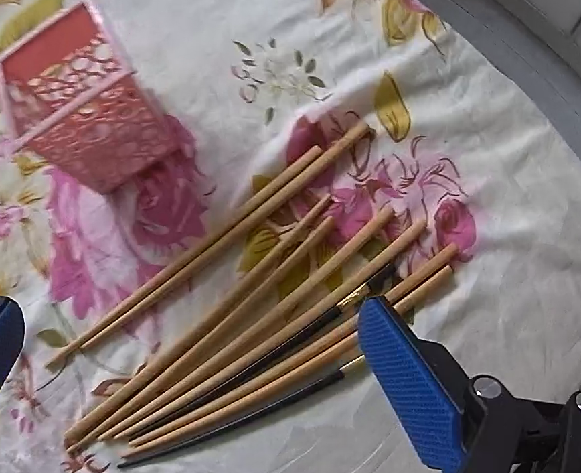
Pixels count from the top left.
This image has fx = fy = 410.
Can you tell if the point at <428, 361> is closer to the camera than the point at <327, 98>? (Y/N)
Y
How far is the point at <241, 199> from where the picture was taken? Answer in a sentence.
The depth of the point at <241, 199> is 26.5cm.
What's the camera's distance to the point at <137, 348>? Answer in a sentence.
The depth of the point at <137, 348> is 24.9cm.
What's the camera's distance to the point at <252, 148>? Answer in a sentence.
In this image, the depth of the point at <252, 148> is roughly 27.3cm.
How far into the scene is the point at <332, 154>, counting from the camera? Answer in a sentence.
The point at <332, 154> lies at roughly 26.2cm from the camera.
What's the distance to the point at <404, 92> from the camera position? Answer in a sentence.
In this image, the depth of the point at <404, 92> is roughly 27.2cm.
